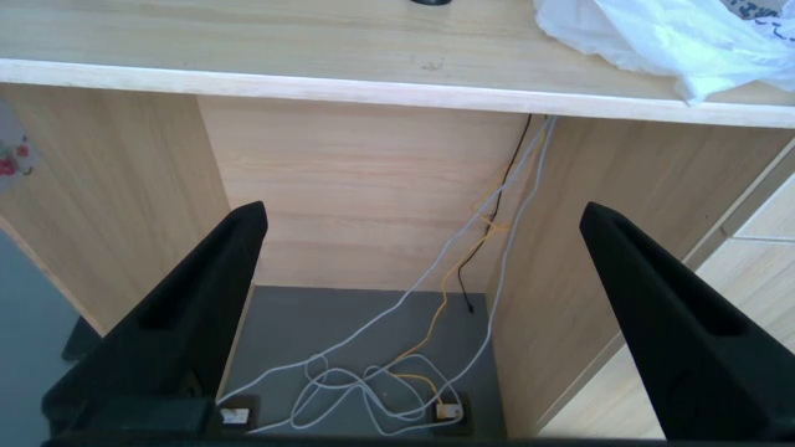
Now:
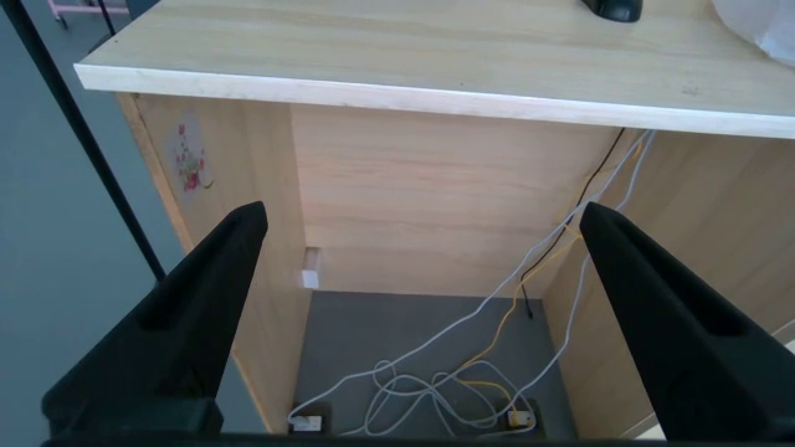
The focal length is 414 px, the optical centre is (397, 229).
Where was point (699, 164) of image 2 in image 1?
[587, 151]
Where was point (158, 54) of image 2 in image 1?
out of view
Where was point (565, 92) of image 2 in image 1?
[285, 65]
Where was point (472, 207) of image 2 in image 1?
[396, 200]
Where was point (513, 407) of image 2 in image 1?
[439, 400]
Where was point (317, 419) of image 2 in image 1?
[244, 411]
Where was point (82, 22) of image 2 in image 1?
hidden
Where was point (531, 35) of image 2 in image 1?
[311, 16]
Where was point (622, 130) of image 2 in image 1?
[530, 117]
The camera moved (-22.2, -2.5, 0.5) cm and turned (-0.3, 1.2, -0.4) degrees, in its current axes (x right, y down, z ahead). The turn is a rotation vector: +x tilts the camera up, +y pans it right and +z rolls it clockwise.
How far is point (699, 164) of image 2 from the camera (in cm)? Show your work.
In image 1: (587, 151)
Lens distortion: small
Without the rotation = (587, 151) rotated by (0.3, -1.2, 0.4) degrees = (577, 151)
Parallax in x = 577 − 699 = -122 px
Pixels from centre = 577 − 397 = 180 px
Depth = (focal length × move right − pixels from centre × move ahead) / parallax = (414 × (-22.2) − 180 × 0.5) / (-122) = (-9190.8 − 90) / (-122) = -9280.8 / (-122) = 76.1 cm
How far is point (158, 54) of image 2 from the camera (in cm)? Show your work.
In image 1: out of view, so can't triangulate
Estimated depth ≈ 30.8 cm
